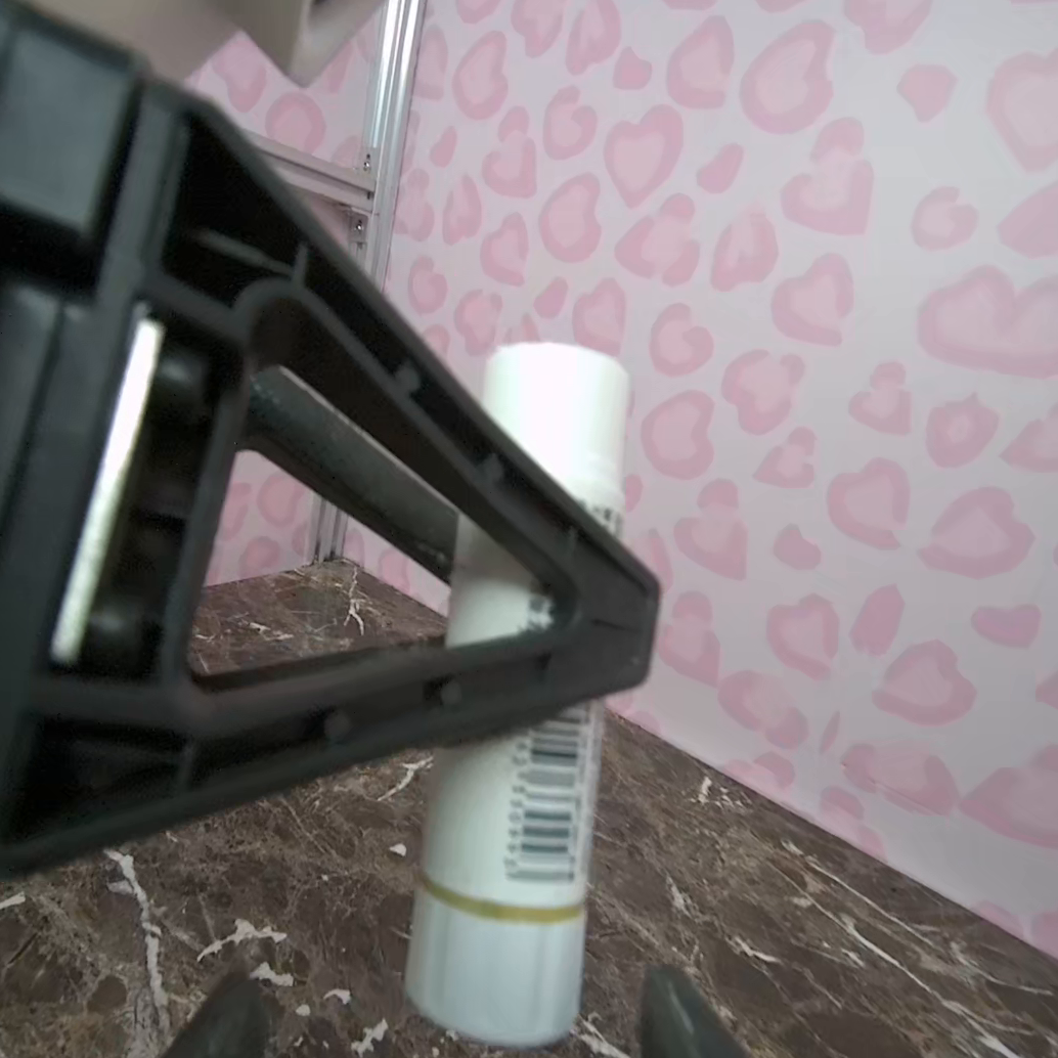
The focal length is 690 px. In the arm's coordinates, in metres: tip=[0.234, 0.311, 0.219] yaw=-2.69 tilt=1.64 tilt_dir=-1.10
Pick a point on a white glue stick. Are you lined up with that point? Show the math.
White glue stick: at (521, 799)
Where the gripper would land if lowered straight down: (441, 959)
Offset right in the image ≈ 0.007 m
Offset up in the image ≈ 0.007 m
Image right, in the arm's axes = (cos(yaw), sin(yaw)) = (cos(-2.69), sin(-2.69)) = (-0.900, -0.436)
Image up, in the arm's axes = (-sin(yaw), cos(yaw)) = (0.436, -0.900)
Move = offset right × image right + offset up × image up = 0.007 × (-0.900, -0.436) + 0.007 × (0.436, -0.900) = (-0.003, -0.009) m
New position = tip + move = (0.234, 0.311) + (-0.003, -0.009) = (0.231, 0.302) m
Length of the move = √((-0.003)² + (-0.009)²) = 0.009 m
Lined up (within 0.02 m)? 0.009 < 0.02, so yes
